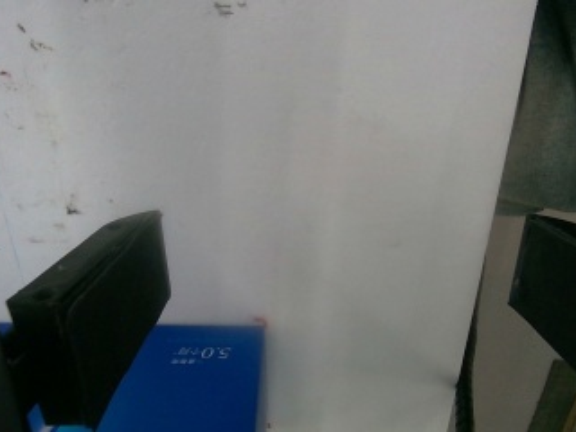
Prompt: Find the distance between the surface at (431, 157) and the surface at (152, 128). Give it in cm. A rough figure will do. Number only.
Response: 16

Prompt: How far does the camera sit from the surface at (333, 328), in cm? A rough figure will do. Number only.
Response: 27

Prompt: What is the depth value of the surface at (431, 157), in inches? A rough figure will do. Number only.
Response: 9

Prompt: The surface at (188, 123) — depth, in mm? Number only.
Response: 218

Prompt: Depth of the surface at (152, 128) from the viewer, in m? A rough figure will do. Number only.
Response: 0.22

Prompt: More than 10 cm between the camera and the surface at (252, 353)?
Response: yes

